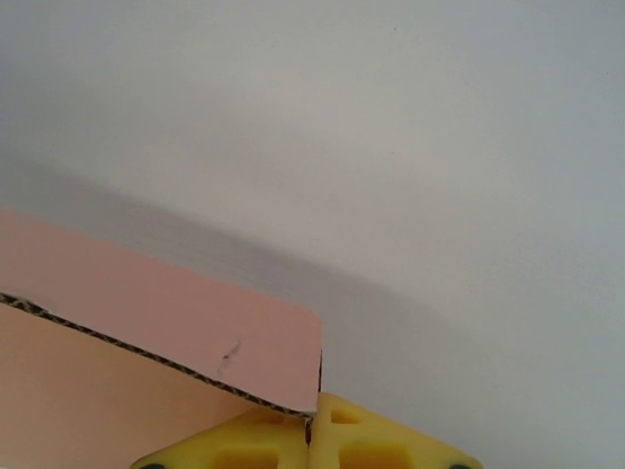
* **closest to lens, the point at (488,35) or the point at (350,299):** The point at (350,299)
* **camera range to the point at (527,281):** 9.3in
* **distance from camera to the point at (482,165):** 10.7in
